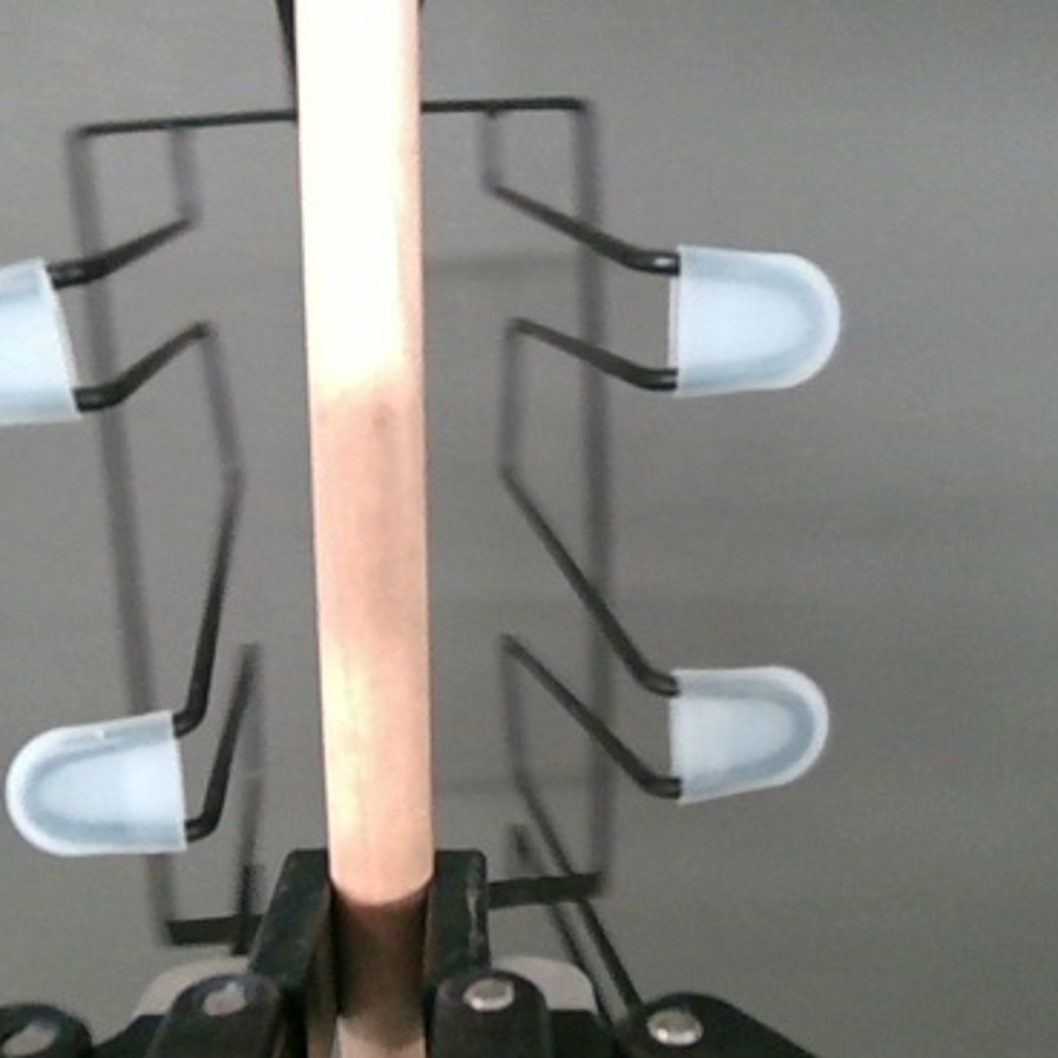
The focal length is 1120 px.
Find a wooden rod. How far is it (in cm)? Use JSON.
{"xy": [355, 7], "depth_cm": 12.5}
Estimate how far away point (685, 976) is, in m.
0.60
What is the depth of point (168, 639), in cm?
53.3
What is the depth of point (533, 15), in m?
0.47
